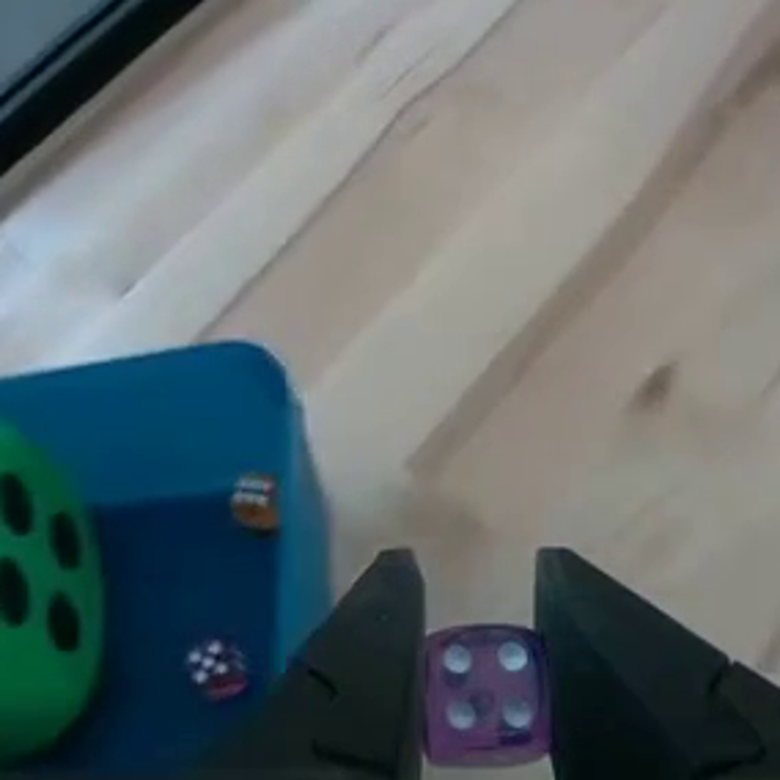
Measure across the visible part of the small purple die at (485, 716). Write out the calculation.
True size ≈ 1.5 cm
Edge pixels: (478, 627), (490, 767)
Apparent size = √((490 − 478)² + (767 − 627)²) = 141 px
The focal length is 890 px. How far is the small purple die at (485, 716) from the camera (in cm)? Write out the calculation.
Distance from the camera = focal length × true size ÷ apparent size = 890 × 1.5 ÷ 141 = 9.5 cm
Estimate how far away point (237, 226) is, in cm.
34.0
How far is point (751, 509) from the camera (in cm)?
25.5
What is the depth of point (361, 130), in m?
0.351
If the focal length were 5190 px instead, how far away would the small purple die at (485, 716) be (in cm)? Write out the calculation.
Distance from the camera = focal length × true size ÷ apparent size = 5190 × 1.5 ÷ 141 = 55.2 cm
